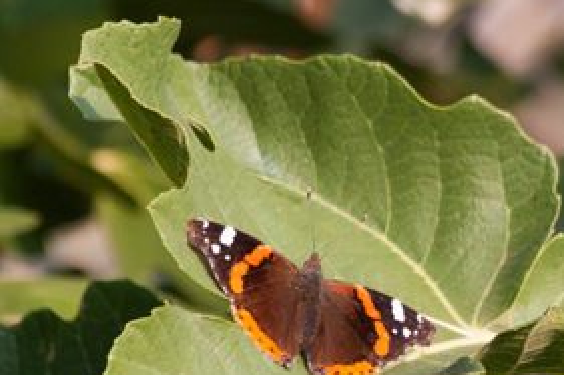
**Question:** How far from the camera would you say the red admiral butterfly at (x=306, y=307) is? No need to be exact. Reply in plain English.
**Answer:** Seen from the camera, the red admiral butterfly at (x=306, y=307) lies at a depth of 65 cm.

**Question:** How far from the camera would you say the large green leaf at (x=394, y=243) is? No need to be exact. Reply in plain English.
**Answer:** Seen from the camera, the large green leaf at (x=394, y=243) lies at a depth of 69 cm.

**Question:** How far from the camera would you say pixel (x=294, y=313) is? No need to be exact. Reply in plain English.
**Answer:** Seen from the camera, pixel (x=294, y=313) lies at a depth of 64 cm.

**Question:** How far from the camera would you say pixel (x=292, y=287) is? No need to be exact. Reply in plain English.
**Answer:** Seen from the camera, pixel (x=292, y=287) lies at a depth of 67 cm.

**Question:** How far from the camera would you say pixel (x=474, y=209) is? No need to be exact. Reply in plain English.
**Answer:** Seen from the camera, pixel (x=474, y=209) lies at a depth of 68 cm.

